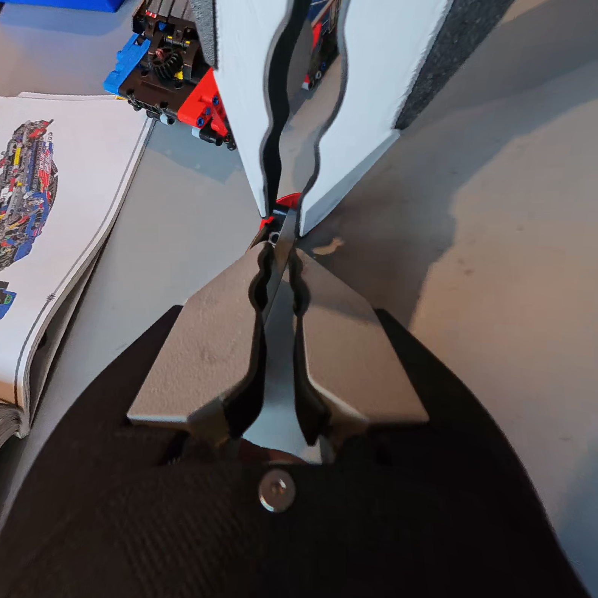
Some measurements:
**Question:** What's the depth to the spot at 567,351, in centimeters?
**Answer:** The camera is 14.9 centimeters from the spot at 567,351.

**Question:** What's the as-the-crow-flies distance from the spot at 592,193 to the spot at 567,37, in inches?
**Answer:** approx 4.2 inches

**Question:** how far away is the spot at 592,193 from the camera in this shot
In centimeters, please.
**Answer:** 16.2 centimeters or so.

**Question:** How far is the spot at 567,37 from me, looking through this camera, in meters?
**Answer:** I'd estimate 0.183 meters.

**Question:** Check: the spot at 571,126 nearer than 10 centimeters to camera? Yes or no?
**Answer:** no

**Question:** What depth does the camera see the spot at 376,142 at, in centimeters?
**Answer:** I'd estimate 9.9 centimeters.

